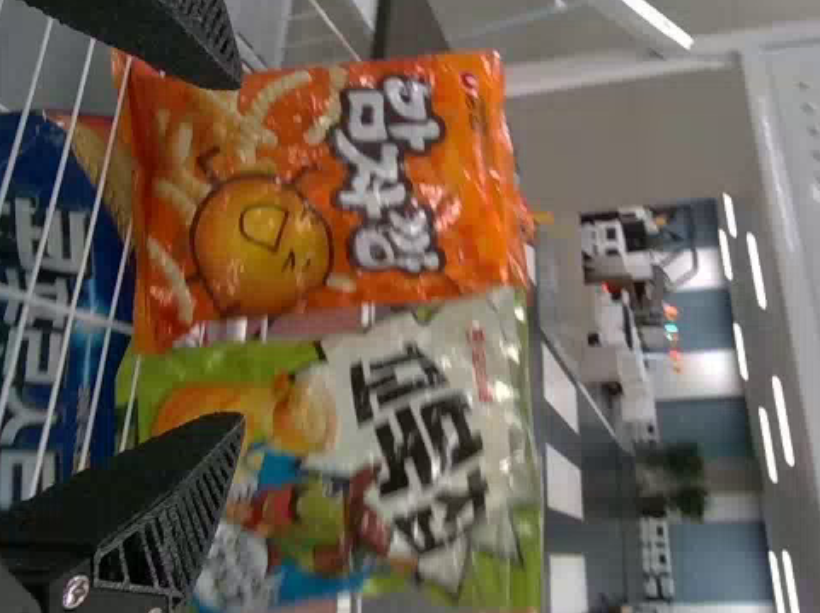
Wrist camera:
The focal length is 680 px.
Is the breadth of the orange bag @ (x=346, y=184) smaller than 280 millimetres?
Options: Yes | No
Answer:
Yes
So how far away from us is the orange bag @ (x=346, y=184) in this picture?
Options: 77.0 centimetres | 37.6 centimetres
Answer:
37.6 centimetres
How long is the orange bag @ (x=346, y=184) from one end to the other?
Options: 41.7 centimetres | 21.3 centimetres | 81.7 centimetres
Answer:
21.3 centimetres
